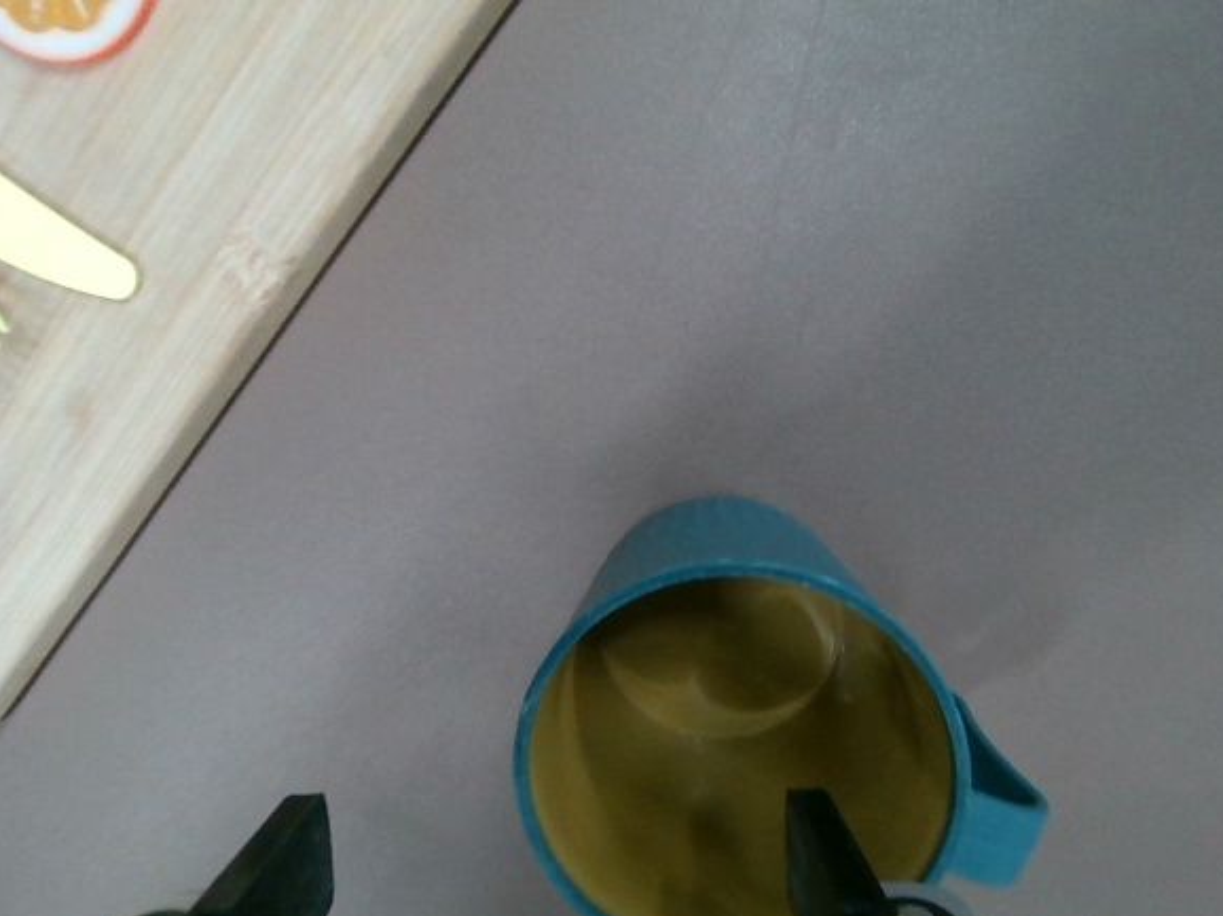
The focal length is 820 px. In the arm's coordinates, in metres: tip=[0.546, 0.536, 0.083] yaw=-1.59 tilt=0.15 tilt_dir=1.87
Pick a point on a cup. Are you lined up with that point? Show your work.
Cup: pixel (718, 730)
Going straight down, the gripper lands at: (558, 809)
Error right in the picture ≈ 0.031 m
Error up in the picture ≈ -0.017 m (as if seen from straight overhead; perspective puts the point's pixel above the landing spot)
Picture right, in the arm's axes = (cos(yaw), sin(yaw)) = (cos(-1.59), sin(-1.59)) = (-0.019, -1.000)
Picture up, in the arm's axes = (-sin(yaw), cos(yaw)) = (1.000, -0.019)
Move = error right · picture right + error up · picture up = 0.031 · (-0.019, -1.000) + (-0.017) · (1.000, -0.019) = (-0.018, -0.031) m
Target = tip + move = (0.546, 0.536) + (-0.018, -0.031) = (0.528, 0.505) m
Length of the move = √((-0.018)² + (-0.031)²) = 0.036 m
Lined up (within 0.02 m)? 0.036 ≥ 0.02, so no
